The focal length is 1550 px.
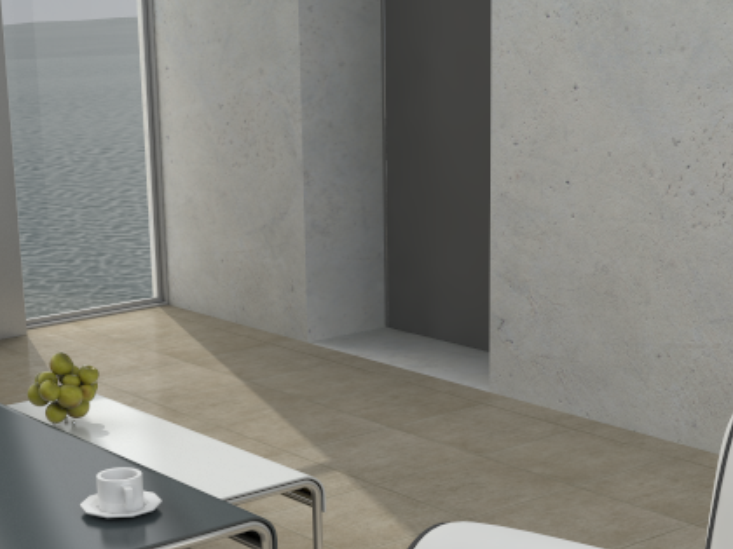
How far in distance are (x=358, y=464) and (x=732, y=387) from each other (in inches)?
38.0

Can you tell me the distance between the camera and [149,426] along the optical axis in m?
3.41

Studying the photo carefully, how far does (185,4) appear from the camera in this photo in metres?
5.67

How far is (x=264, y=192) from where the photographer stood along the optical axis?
545 centimetres

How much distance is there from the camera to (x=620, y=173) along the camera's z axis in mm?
4189

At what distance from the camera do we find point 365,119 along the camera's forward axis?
5.40 meters

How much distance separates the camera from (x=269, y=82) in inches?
210

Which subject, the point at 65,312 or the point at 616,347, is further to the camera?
the point at 65,312

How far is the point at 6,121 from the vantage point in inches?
213

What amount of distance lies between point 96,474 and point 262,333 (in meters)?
3.02

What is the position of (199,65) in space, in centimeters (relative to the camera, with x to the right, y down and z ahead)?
(-61, -75, 566)

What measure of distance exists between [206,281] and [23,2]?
120 cm

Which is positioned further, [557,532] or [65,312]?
[65,312]

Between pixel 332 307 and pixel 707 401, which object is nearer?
pixel 707 401

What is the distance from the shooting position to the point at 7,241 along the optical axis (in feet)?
18.0

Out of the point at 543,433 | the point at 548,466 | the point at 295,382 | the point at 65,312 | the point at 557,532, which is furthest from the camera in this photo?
the point at 65,312

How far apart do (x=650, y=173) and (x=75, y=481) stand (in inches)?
78.7

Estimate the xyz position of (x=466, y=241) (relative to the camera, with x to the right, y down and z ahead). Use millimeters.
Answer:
(329, -107, 5200)

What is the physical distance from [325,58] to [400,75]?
271 mm

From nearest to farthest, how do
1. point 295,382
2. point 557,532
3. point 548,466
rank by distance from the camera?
point 557,532 → point 548,466 → point 295,382

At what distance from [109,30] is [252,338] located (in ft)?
4.26

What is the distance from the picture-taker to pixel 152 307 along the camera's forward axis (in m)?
6.01

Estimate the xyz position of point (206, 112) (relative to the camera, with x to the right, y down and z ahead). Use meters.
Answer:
(-0.58, -0.59, 5.66)
